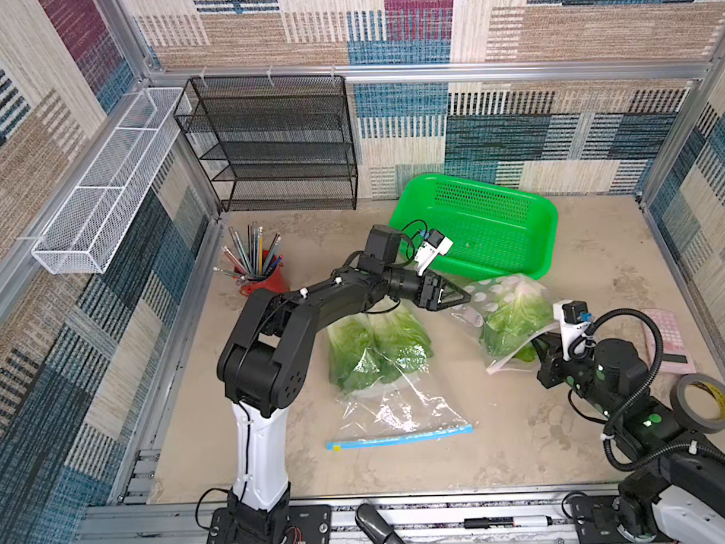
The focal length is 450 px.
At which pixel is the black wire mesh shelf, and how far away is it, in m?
(263, 143), 1.114 m
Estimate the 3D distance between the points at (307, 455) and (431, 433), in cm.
23.4
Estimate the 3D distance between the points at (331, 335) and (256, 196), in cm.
54.7
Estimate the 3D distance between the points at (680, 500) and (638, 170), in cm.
83.8
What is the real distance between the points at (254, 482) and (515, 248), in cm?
75.8
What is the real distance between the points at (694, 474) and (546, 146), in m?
0.80
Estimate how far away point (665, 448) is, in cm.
57.4
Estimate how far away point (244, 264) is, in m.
0.97
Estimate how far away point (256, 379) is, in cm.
53.2
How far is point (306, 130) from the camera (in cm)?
109.6
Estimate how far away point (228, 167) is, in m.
1.12
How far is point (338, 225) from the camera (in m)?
1.18
